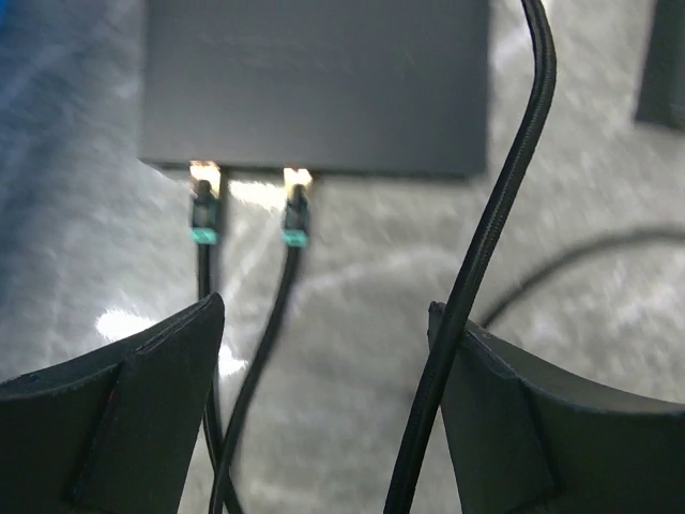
Query: I want to know how far point (497, 41) is from the camera. Answer in a sentence.
Result: It's roughly 21.9 cm from the lens.
Query: What depth would a depth sensor at the camera report for point (97, 76)? Answer in a sentence.
Result: The depth is 20.5 cm.
Query: Of point (457, 61) and point (495, 352), which lies nearer to the camera? Answer in a sentence.
Result: It looks like point (495, 352) is nearer.
Query: Can you tell how far point (85, 30) is from the camera? Tell me briefly.
Result: Looks like 20.4 cm.
